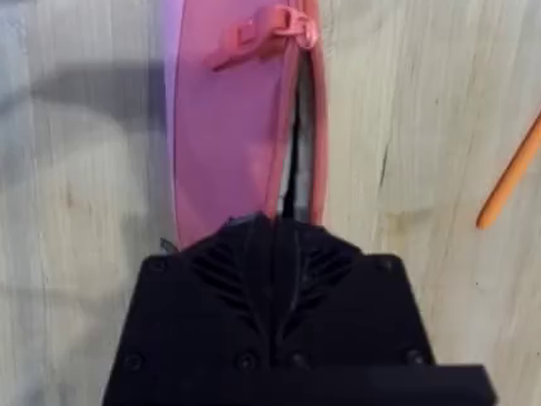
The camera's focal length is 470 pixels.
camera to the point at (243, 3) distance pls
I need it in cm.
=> 21.5 centimeters
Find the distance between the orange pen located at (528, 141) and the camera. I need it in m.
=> 0.349 meters
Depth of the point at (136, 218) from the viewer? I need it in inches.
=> 11.9 inches
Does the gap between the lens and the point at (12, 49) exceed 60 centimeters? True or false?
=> false
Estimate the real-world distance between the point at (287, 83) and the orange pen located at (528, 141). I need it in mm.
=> 232 millimeters
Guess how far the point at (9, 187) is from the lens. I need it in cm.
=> 27.8 centimeters
